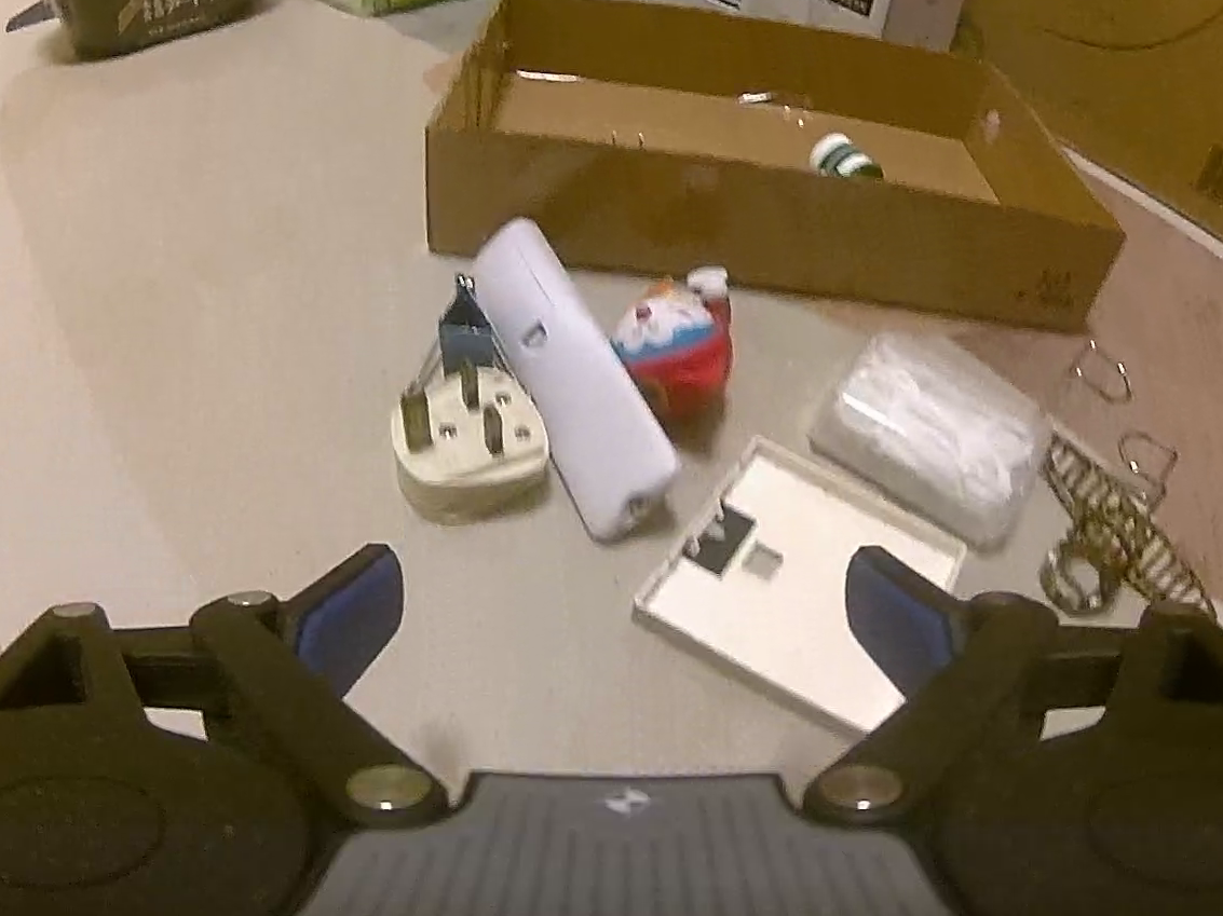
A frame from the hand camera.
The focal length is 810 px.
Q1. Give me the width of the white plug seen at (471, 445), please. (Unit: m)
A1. About 0.05m, judging by the image.

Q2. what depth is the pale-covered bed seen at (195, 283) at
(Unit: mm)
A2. That's 329mm.

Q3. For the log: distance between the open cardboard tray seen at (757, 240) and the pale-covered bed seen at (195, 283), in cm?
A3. It comes to 26cm.

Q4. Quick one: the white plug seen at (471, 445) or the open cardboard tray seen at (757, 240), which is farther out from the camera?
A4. The open cardboard tray, by depth.

